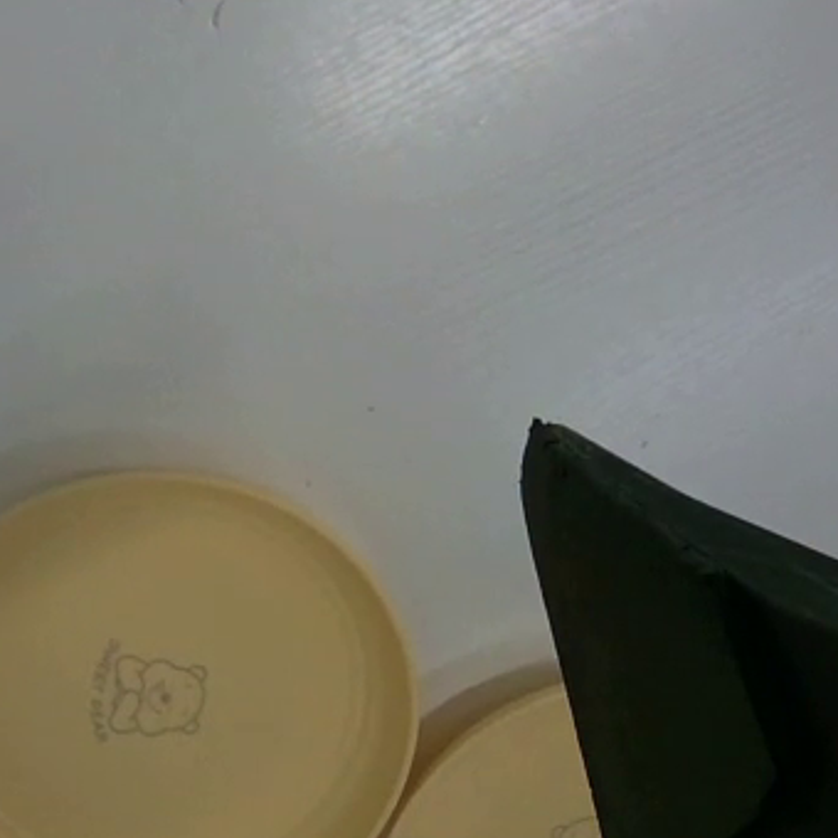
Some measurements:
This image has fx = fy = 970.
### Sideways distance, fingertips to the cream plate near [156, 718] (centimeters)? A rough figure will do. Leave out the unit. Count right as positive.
-4

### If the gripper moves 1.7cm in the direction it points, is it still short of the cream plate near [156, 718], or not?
Yes.

